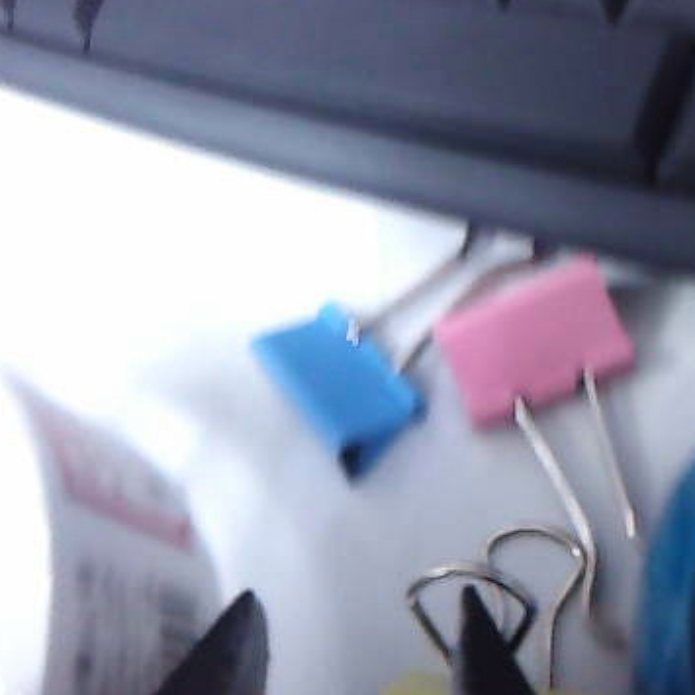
**A vertical line starts at the photo's centre and slides sideways. To reach a side edge without ever crossing the black keyboard @ 598,6, which way should it slide, right or left?
(A) left
(B) right**
A

**To move the pink binder clip @ 535,341 toward the frame edge it is already nearest, should the wrist yaw left or right?
(A) left
(B) right**
A

**Poking the blue binder clip @ 337,384 so it drifts toward the pink binder clip @ 535,341: right or left side, as the camera sees it?
(A) right
(B) left**
B

